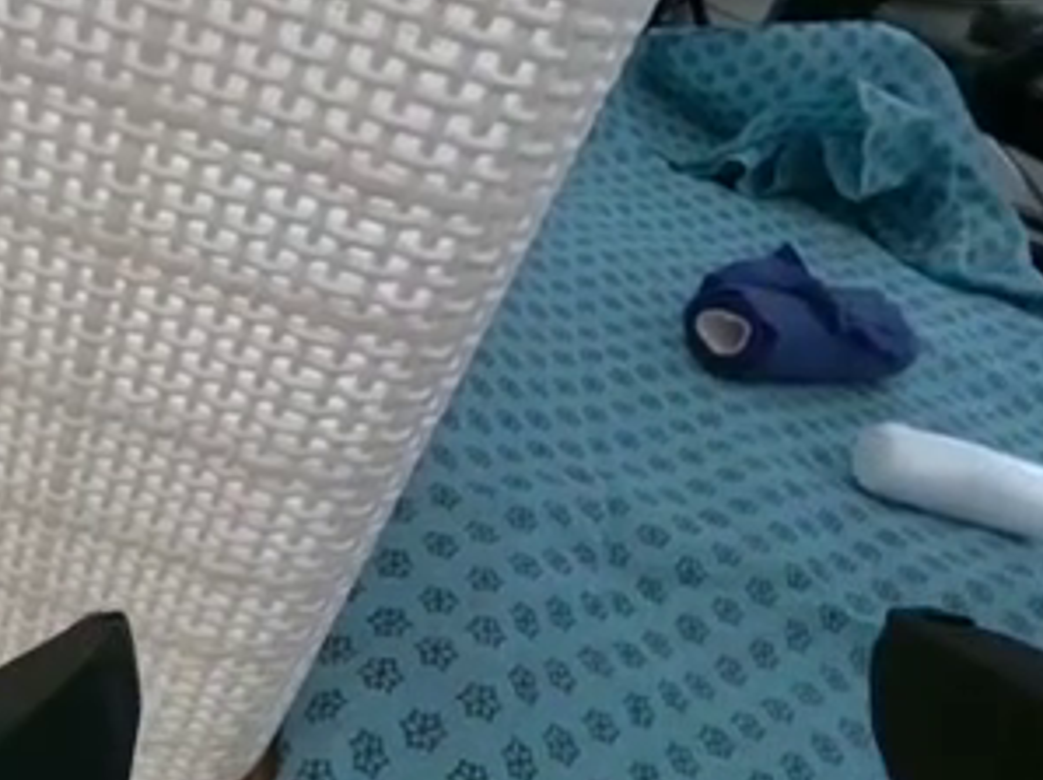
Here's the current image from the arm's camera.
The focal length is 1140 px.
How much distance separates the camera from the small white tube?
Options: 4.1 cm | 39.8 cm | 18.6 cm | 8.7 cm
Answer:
39.8 cm
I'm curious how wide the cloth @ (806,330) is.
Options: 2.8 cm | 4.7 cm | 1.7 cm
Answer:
4.7 cm
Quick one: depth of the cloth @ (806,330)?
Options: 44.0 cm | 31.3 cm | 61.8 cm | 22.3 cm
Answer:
44.0 cm
